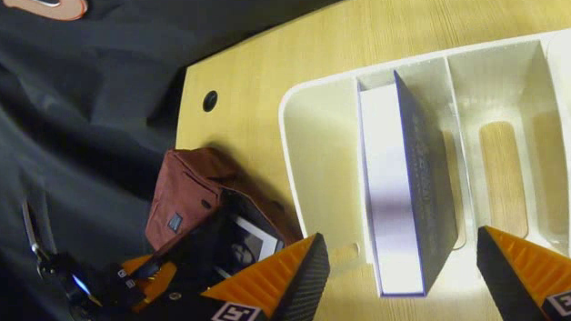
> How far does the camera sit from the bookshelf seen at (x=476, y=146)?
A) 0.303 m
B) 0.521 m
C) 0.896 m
A
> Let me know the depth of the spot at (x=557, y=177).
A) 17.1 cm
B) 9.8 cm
A
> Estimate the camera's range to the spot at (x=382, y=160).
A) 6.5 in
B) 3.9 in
A
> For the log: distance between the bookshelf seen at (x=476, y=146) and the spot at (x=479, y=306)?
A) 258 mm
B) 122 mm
A
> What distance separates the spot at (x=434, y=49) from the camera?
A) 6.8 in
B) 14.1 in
B
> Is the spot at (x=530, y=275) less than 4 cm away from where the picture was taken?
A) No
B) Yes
A
